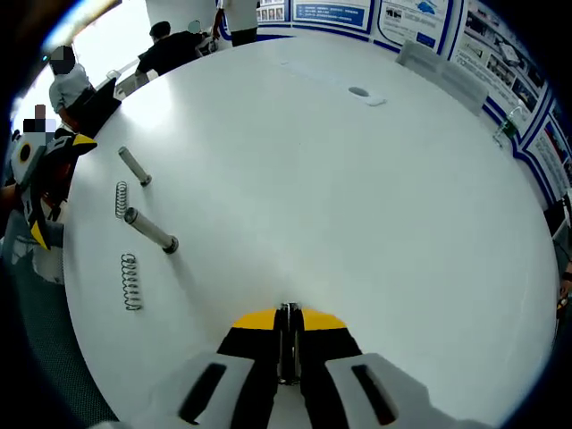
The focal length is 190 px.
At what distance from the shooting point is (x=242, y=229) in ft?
0.488

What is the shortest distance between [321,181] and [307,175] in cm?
1.5

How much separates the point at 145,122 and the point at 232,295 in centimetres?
35.9

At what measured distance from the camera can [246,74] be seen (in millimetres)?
309

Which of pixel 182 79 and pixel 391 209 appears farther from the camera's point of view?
pixel 182 79

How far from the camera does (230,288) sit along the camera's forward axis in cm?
12.7

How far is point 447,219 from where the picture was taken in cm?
15.4

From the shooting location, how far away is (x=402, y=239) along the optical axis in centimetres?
14.4

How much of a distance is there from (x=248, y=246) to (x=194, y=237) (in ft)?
0.162

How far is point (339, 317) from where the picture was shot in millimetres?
118

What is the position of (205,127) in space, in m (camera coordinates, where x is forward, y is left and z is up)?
(0.215, 0.115, 0.127)

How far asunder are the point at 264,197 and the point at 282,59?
1.506ft

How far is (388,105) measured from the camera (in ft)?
0.836

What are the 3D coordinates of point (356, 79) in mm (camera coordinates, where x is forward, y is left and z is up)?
(305, -143, 304)

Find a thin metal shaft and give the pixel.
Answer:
(288, 343)

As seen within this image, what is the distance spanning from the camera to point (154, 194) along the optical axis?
166mm

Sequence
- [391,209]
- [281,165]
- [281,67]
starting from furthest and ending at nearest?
1. [281,67]
2. [281,165]
3. [391,209]

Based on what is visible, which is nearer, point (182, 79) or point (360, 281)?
point (360, 281)
